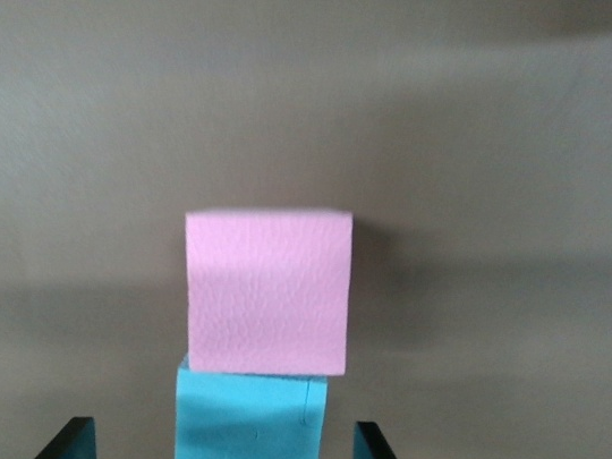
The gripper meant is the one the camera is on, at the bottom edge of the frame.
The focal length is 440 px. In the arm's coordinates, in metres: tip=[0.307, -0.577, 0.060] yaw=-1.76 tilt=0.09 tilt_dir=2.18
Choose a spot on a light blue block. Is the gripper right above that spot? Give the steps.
Light blue block: at (247, 427)
Spot straight below the gripper: (227, 434)
Offset right in the image ≈ 0.009 m
Offset up in the image ≈ 0.003 m
Image right, in the arm's axes = (cos(yaw), sin(yaw)) = (cos(-1.76), sin(-1.76)) = (-0.188, -0.982)
Image up, in the arm's axes = (-sin(yaw), cos(yaw)) = (0.982, -0.188)
Move = offset right * image right + offset up * image up = 0.009 * (-0.188, -0.982) + 0.003 * (0.982, -0.188) = (0.001, -0.009) m
Target = tip + move = (0.307, -0.577) + (0.001, -0.009) = (0.308, -0.586) m
Length of the move = sqrt(0.001^2 + (-0.009)^2) = 0.009 m
Lined up (within 0.02 m)? 0.009 < 0.02, so yes
